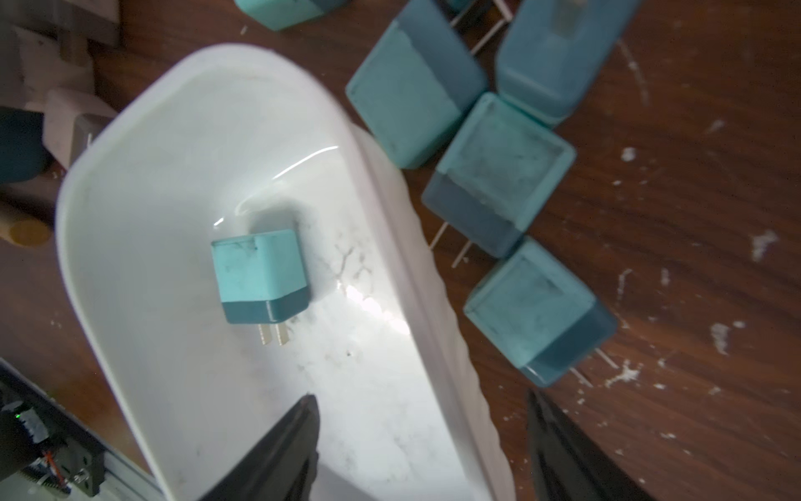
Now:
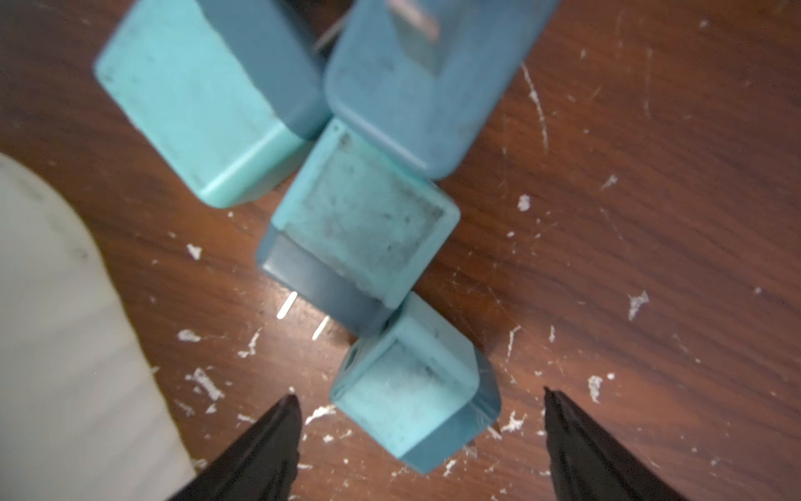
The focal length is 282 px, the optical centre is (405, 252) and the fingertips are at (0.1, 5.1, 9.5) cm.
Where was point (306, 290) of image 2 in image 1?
[456, 218]
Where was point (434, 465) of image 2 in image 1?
[555, 376]
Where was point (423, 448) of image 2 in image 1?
[545, 357]
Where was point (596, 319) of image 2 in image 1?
[714, 261]
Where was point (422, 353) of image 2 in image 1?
[544, 269]
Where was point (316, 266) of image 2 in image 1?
[466, 199]
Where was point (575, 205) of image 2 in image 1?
[681, 151]
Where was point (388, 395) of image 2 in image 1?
[515, 307]
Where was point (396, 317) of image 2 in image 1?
[522, 243]
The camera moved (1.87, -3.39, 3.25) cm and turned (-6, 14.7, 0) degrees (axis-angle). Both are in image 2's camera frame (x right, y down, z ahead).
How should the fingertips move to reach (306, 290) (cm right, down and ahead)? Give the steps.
Same point in image 1: (456, 218)
Lens distortion: small
With the camera's turn undone = (456, 218) rotated by (6, -14.7, 0) degrees = (383, 188)
Disparity in y = 188 - 290 = -102 px
Pixels from centre = 188 - 252 = -64 px
Depth = (focal length × move down - pixels from centre × move ahead) / disparity = (282 × (-3.39) - (-64) × 3.25) / (-102) = (-955.98 - (-208)) / (-102) = -747.98 / (-102) = 7.3 cm
Right of the camera = (x - centre x) × depth / focal length = (306 - 405) × 7.3 / 282 = -2.6 cm
Down from the camera = (y - centre y) × depth / focal length = (290 - 252) × 7.3 / 282 = 1.0 cm
From the fingertips = (right, down, depth) - fingertips = (-2.6, 1.0, 7.3) - (0.1, 5.1, 9.5) = (-2.7, -4.1, -2.2) cm
If I closed now, would that point be between the fingertips? no
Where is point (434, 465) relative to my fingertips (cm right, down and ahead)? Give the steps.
Same point in image 1: (555, 376)
Lens distortion: small
With the camera's turn undone = (555, 376) rotated by (6, -14.7, 0) degrees = (468, 333)
Disparity in y = 333 - 465 = -132 px
Pixels from centre = 333 - 252 = 81 px
Depth = (focal length × move down - pixels from centre × move ahead) / disparity = (282 × (-3.39) - 81 × 3.25) / (-132) = (-955.98 - 263.25) / (-132) = -1219.23 / (-132) = 9.2 cm
Right of the camera ≈ 0.9 cm
Down from the camera ≈ 6.5 cm
From the fingertips = (right, down, depth) - fingertips = (0.9, 6.5, 9.2) - (0.1, 5.1, 9.5) = (0.8, 1.4, -0.3) cm
If I closed now, would that point be between the fingertips? maybe
